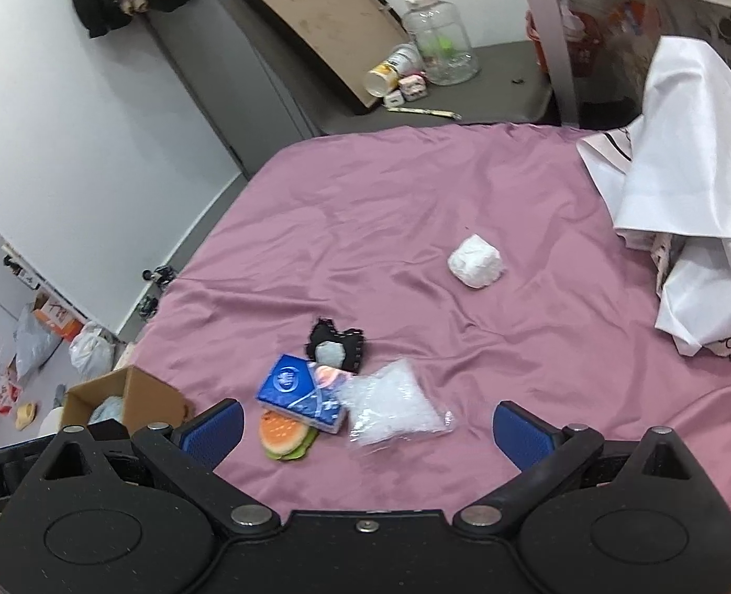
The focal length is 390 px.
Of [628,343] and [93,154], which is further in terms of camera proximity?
[93,154]

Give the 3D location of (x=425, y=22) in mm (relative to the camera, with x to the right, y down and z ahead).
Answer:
(118, -541, 625)

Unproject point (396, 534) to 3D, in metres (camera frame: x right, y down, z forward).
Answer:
(0.005, 0.036, 0.052)

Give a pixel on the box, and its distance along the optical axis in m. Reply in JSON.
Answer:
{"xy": [147, 396], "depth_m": 0.332}

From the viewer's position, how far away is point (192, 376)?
0.427m

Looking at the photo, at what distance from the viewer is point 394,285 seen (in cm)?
38.4

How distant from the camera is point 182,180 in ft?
4.722

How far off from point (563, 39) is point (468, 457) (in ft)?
1.787

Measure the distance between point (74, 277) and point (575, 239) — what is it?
4.873 feet

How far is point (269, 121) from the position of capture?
1.367 m

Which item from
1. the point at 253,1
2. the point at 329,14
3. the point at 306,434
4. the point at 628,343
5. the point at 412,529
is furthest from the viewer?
the point at 329,14

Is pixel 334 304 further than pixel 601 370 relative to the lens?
Yes

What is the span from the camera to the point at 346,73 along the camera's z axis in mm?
701

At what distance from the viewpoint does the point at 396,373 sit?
0.286 meters

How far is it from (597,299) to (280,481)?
304 millimetres

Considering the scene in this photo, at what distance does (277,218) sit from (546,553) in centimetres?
53.8

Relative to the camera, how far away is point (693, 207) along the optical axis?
212 mm

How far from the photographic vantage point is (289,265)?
467 millimetres
